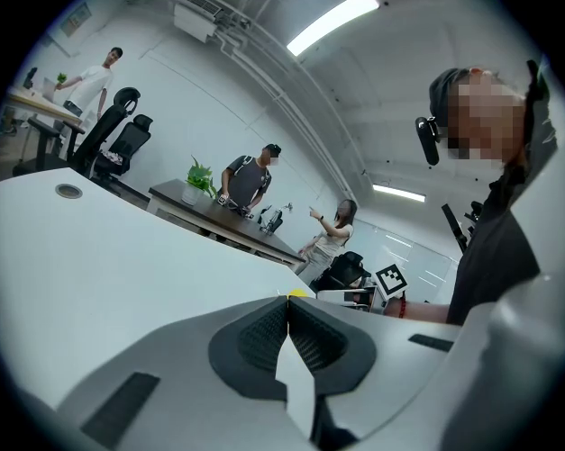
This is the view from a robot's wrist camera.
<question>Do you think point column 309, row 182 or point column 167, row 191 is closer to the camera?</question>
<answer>point column 167, row 191</answer>
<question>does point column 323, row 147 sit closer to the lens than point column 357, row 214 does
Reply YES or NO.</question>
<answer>YES</answer>
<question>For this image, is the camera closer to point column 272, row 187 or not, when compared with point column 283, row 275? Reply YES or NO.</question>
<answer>NO</answer>
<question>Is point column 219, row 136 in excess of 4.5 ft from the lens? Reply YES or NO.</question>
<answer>YES</answer>
